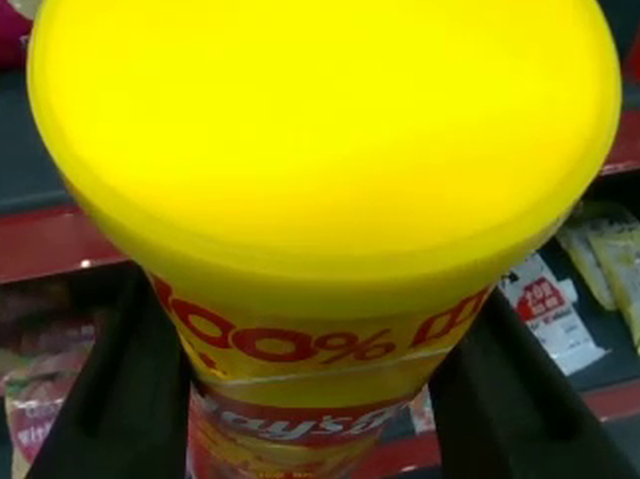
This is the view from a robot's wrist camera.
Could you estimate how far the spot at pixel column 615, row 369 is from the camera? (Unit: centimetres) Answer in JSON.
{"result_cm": 81.1}
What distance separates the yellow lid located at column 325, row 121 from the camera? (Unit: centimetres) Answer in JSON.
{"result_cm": 6.3}
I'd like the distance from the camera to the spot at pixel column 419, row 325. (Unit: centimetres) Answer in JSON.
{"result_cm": 7.0}
